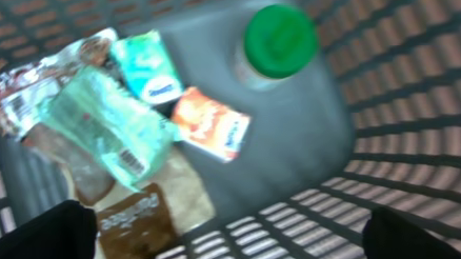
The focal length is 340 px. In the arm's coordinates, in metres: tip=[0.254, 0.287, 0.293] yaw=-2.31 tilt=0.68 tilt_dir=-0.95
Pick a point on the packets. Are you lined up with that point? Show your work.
Packets: pixel (115, 125)
Where the gripper would land if lowered straight down: (181, 184)
Gap right in the image ≈ -0.063 m
Gap up in the image ≈ 0.052 m
Image right, in the arm's axes = (cos(yaw), sin(yaw)) = (cos(-2.31), sin(-2.31)) = (-0.674, -0.739)
Image up, in the arm's axes = (-sin(yaw), cos(yaw)) = (0.739, -0.674)
Move = gap right × image right + gap up × image up = -0.063 × (-0.674, -0.739) + 0.052 × (0.739, -0.674) = (0.081, 0.012) m
Target = tip + move = (0.254, 0.287) + (0.081, 0.012) = (0.335, 0.299) m
Length of the move = √(0.081² + 0.012²) = 0.082 m
Lined up (within 0.02 m)? 0.082 ≥ 0.02, so no
